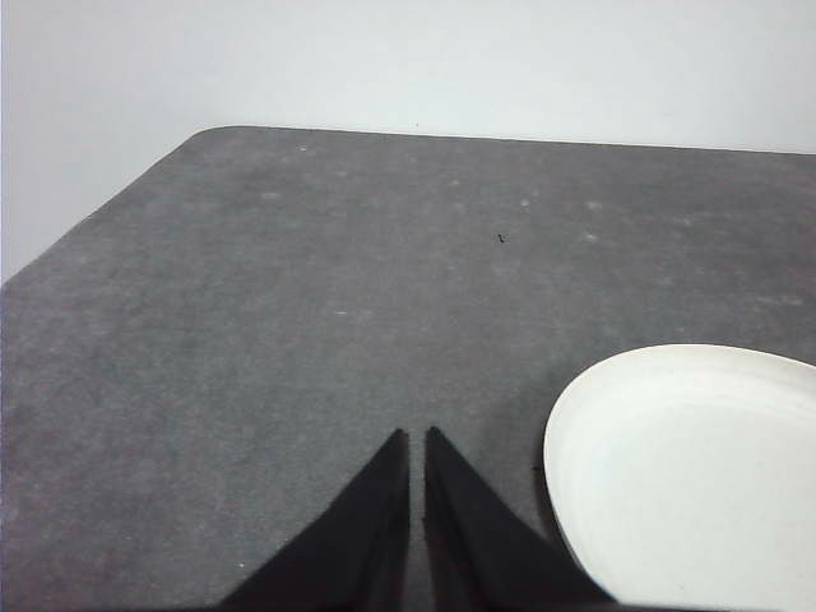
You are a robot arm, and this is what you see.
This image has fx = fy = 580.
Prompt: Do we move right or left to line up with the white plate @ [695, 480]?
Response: right

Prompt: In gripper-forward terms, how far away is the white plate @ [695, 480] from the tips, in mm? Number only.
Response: 121

